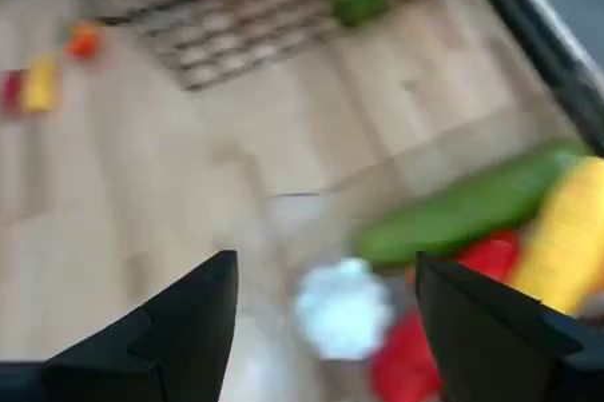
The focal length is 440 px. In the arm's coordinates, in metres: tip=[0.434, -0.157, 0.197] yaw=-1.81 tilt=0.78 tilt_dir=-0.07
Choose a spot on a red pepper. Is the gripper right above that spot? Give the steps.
Red pepper: at (402, 369)
Spot straight below the gripper: (360, 337)
Error right in the image ≈ 0.023 m
Error up in the image ≈ -0.018 m
Image right, in the arm's axes = (cos(yaw), sin(yaw)) = (cos(-1.81), sin(-1.81)) = (-0.237, -0.972)
Image up, in the arm's axes = (-sin(yaw), cos(yaw)) = (0.972, -0.237)
Move = error right × image right + error up × image up = 0.023 × (-0.237, -0.972) + (-0.018) × (0.972, -0.237) = (-0.023, -0.018) m
Target = tip + move = (0.434, -0.157) + (-0.023, -0.018) = (0.411, -0.175) m
Distance to move = √((-0.023)² + (-0.018)²) = 0.029 m
Lined up (within 0.02 m)? 0.029 ≥ 0.02, so no
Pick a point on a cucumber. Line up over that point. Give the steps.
Cucumber: at (489, 202)
Spot straight below the gripper: (360, 337)
Error right in the image ≈ 0.082 m
Error up in the image ≈ 0.076 m
Image right, in the arm's axes = (cos(yaw), sin(yaw)) = (cos(-1.81), sin(-1.81)) = (-0.237, -0.972)
Image up, in the arm's axes = (-sin(yaw), cos(yaw)) = (0.972, -0.237)
Move = error right × image right + error up × image up = 0.082 × (-0.237, -0.972) + 0.076 × (0.972, -0.237) = (0.054, -0.098) m
Target = tip + move = (0.434, -0.157) + (0.054, -0.098) = (0.488, -0.255) m
Distance to move = √(0.054² + (-0.098)²) = 0.112 m
Lined up before the move (within 0.02 m)? 0.112 ≥ 0.02, so no
